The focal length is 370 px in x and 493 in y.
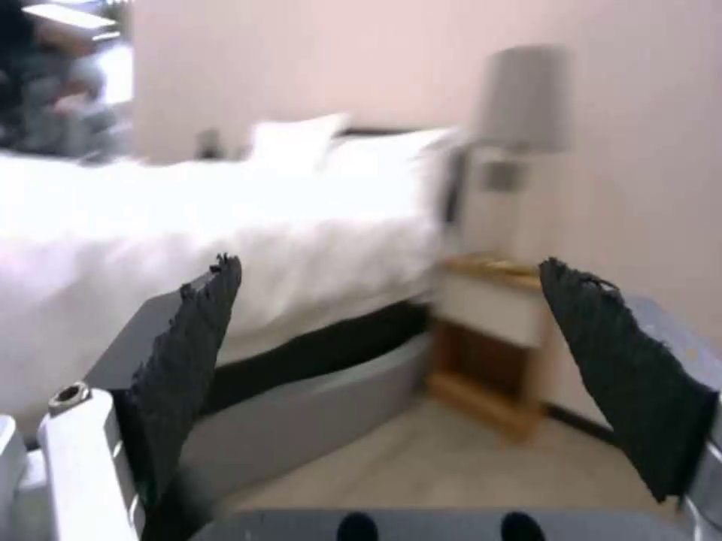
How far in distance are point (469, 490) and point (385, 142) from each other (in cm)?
119.4

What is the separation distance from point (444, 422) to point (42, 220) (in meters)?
1.282

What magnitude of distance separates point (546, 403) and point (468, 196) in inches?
29.32

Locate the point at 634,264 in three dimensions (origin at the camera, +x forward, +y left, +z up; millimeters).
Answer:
(1328, -988, 29)

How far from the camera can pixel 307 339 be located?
3.478 ft

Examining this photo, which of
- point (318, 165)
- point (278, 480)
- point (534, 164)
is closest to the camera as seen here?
point (278, 480)

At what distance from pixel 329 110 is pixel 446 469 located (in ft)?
5.134

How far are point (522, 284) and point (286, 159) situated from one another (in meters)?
1.365

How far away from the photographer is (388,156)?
5.592 feet

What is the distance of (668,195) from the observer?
126.3 centimetres

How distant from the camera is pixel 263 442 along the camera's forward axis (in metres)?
0.975

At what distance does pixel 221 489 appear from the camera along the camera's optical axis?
0.923m

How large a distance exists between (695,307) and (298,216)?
1.330m

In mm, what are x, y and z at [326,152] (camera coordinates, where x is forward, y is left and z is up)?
(1974, 192, 494)

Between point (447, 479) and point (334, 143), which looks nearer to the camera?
point (447, 479)

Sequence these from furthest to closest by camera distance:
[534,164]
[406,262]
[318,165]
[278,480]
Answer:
1. [318,165]
2. [534,164]
3. [406,262]
4. [278,480]

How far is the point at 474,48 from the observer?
1.608m

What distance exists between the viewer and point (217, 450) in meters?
0.896

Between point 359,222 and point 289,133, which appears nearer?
point 359,222

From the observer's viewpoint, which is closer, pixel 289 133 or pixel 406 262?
pixel 406 262

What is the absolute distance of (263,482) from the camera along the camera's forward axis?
3.291ft

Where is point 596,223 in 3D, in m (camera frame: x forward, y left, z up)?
(1.396, -0.894, 0.147)

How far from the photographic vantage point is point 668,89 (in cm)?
124.4
